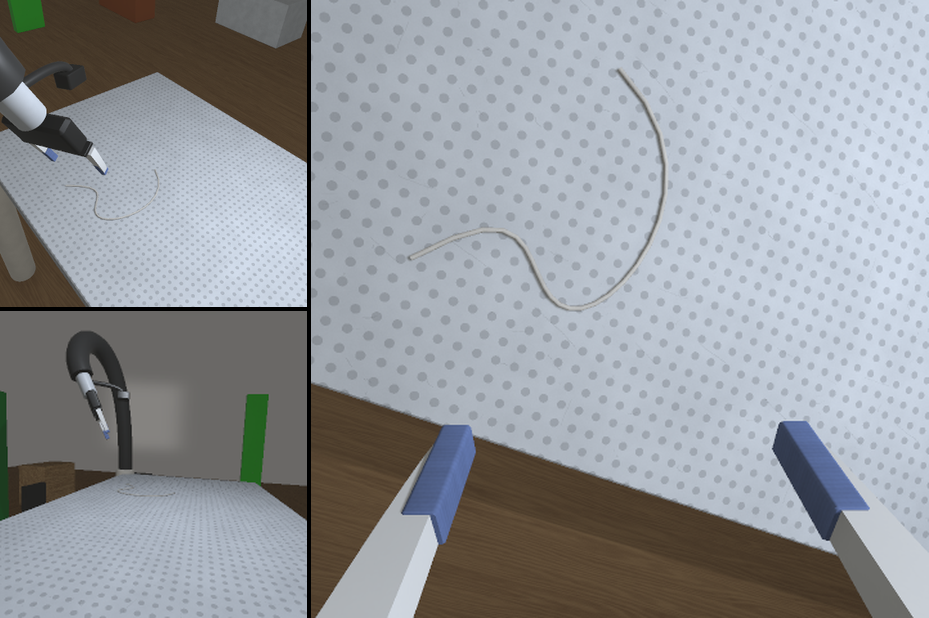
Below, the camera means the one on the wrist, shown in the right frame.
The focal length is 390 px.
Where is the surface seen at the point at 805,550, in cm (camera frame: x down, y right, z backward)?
(65.2, 49.9, -109.1)

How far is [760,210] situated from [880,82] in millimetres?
155

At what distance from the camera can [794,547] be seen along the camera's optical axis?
3.548 ft

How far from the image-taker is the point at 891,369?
357 millimetres

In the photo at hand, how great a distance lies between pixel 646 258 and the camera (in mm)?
298

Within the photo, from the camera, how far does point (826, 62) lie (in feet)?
1.084

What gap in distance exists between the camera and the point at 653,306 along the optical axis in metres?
0.301

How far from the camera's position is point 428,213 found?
25.8 cm

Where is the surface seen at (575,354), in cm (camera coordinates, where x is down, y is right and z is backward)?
(3.4, -3.4, -28.7)

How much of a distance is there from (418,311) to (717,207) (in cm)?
23.6

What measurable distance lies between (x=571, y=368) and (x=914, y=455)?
1.047 ft

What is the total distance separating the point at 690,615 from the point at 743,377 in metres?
1.010

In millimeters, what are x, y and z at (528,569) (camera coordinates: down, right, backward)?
(618, -220, -904)

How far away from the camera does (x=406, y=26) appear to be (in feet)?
0.821

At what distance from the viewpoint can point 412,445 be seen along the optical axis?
2.719ft

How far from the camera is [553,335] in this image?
11.14 inches
